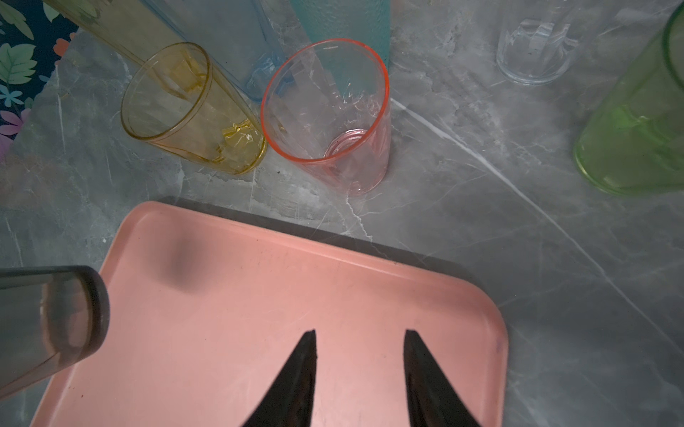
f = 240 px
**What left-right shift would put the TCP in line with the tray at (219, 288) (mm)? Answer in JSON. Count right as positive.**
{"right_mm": -128}

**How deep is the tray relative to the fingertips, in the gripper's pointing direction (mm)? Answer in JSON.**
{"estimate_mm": 110}

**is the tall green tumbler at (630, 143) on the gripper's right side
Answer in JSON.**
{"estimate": true}

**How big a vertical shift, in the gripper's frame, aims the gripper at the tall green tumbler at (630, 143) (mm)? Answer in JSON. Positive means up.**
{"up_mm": 56}

